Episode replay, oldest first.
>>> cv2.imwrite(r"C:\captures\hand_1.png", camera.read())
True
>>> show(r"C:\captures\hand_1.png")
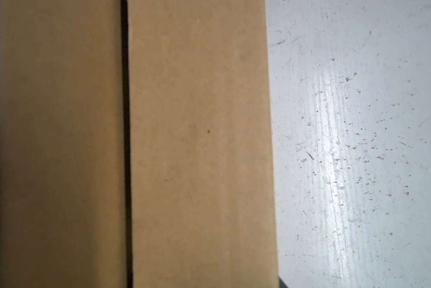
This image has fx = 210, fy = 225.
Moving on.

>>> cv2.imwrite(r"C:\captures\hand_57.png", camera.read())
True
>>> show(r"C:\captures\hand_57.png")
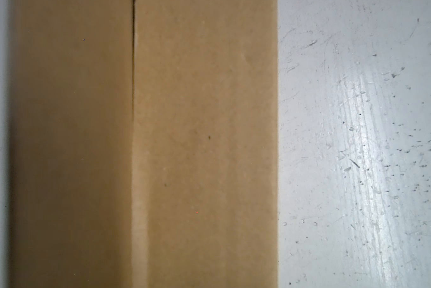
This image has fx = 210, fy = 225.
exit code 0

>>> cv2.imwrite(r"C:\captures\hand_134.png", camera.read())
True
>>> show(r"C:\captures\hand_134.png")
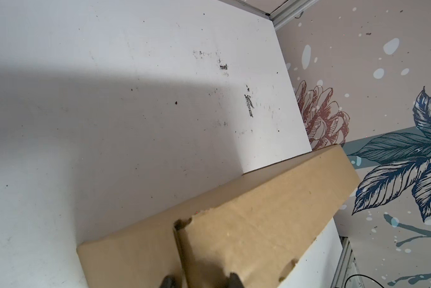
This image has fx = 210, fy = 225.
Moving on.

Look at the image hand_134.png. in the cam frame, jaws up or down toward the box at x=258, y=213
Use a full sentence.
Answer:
Per the wrist feed, pointing the jaws at the box at x=258, y=213 needs a move up.
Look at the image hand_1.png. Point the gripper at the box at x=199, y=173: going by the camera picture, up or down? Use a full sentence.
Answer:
From the wrist cam's viewpoint, getting the tool on the box at x=199, y=173 means going up.
